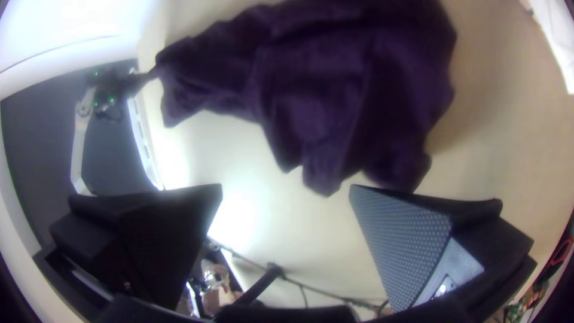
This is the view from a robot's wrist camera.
the spot at pixel (368, 15) distance to camera ... 17.1 cm
the spot at pixel (204, 83) observed depth ... 30.3 cm
the spot at pixel (436, 8) z distance from camera ... 13.3 cm
the spot at pixel (214, 137) observed depth ... 40.4 cm
measured depth of the spot at pixel (211, 66) ... 29.7 cm
the spot at pixel (310, 206) distance to camera ... 30.4 cm
the spot at pixel (189, 220) z-depth ... 7.2 cm
